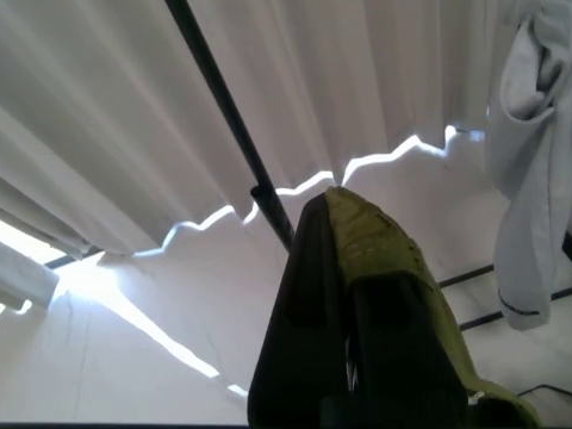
* **depth to the spot at pixel (75, 397):** 1.38 meters
* **closer: the spot at pixel (527, 342) or the spot at pixel (185, 160):** the spot at pixel (527, 342)
* **the spot at pixel (185, 160) ↔ the spot at pixel (112, 386) distance:** 0.83 meters
* **distance camera to the spot at pixel (323, 68):** 1.25 meters
* **the spot at pixel (422, 50) distance to camera:** 1.24 meters
* **camera depth of the spot at pixel (287, 165):** 1.53 meters
* **viewer distance to the spot at pixel (112, 386):** 1.36 meters
* **distance from the spot at pixel (422, 50) to the spot at pixel (287, 165):** 0.62 meters
